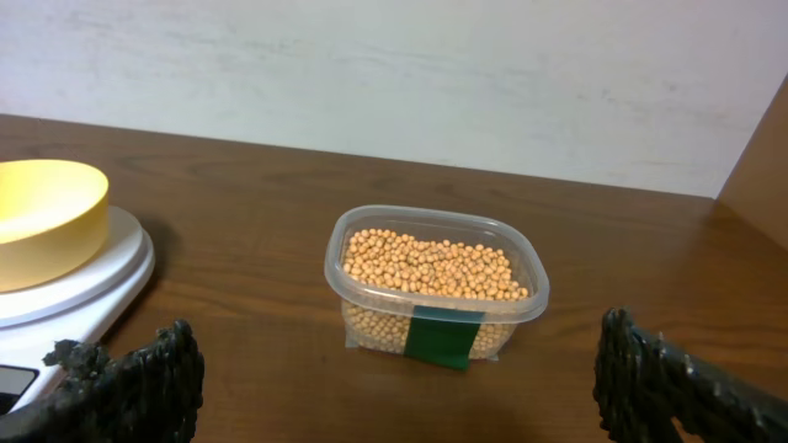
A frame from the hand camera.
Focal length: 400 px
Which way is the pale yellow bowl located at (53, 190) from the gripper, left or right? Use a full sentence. The side of the gripper that the pale yellow bowl located at (53, 190) is on is the left.
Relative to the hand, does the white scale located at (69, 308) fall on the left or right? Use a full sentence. The lateral correction needed for the white scale located at (69, 308) is to the left.
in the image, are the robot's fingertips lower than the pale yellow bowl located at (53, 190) Yes.
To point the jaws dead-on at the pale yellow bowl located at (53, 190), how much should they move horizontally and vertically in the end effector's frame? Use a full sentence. In the tool frame, pointing the fingers straight at the pale yellow bowl located at (53, 190) calls for a shift of 27.1 cm left and 3.9 cm down.
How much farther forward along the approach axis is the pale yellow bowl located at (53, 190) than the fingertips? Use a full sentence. Ignoring sideways offset, the pale yellow bowl located at (53, 190) is ahead of the fingertips along the tool axis by 22.3 cm.
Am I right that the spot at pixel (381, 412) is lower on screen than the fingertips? Yes.
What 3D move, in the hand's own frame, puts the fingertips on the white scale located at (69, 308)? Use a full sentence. In the end effector's own frame, reaching the white scale located at (69, 308) takes a move of 21.7 cm left, 9.4 cm down and 14.4 cm forward.
